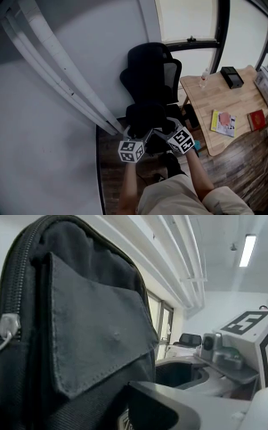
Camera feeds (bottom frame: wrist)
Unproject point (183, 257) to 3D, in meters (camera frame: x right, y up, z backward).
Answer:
(0.686, 0.811, -1.750)

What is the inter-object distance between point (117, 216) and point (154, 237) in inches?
16.32

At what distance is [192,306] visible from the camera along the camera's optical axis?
454.2 centimetres

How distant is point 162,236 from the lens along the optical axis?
1235mm

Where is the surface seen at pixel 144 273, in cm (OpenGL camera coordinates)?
(15.1, 58.9, -166.9)

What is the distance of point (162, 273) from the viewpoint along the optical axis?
2.13 metres

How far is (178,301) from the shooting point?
10.784ft

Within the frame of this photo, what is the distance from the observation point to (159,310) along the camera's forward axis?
10.263ft

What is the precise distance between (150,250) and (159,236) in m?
0.36

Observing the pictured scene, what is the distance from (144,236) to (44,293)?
149.9cm

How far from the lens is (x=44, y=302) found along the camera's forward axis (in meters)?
0.06

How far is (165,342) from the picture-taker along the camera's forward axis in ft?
12.18

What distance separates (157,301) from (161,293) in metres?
0.45

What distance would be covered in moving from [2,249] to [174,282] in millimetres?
2619

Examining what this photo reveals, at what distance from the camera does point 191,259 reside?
1677 millimetres

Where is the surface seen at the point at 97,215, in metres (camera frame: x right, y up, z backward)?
(-0.206, 0.823, -0.856)

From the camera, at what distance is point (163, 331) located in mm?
3527
